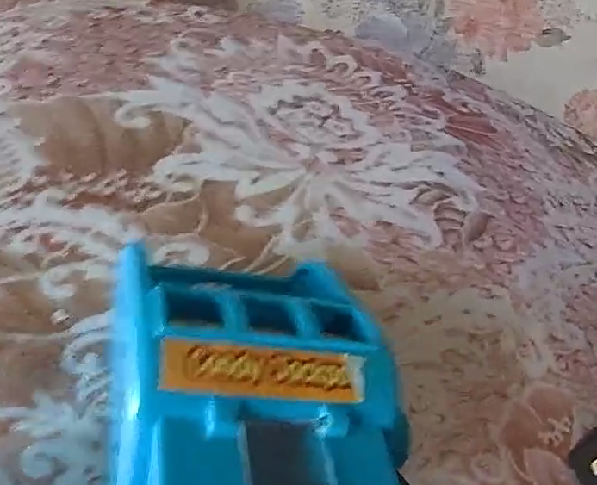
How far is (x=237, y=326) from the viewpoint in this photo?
95 millimetres

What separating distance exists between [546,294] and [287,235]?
127mm

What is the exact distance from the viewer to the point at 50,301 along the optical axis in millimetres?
137

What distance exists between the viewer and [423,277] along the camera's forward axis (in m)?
0.200

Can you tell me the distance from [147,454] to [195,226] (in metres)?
0.108

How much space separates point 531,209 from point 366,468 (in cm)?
23.1

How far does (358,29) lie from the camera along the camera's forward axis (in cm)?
57.1

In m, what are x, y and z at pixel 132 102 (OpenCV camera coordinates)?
(-0.070, -0.063, 0.221)

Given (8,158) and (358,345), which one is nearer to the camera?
(358,345)

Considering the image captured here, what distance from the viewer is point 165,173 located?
193mm

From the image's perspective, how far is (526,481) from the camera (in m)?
0.151

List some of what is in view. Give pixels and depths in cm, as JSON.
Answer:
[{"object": "blue toy", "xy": [247, 413], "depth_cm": 8.4}]

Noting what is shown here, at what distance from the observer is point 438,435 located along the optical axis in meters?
0.151

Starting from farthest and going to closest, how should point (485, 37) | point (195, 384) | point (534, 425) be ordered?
point (485, 37) → point (534, 425) → point (195, 384)

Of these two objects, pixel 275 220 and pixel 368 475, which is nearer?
pixel 368 475

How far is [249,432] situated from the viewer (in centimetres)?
8.3

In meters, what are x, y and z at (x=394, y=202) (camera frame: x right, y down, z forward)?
(0.042, -0.018, 0.229)

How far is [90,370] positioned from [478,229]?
0.183 m
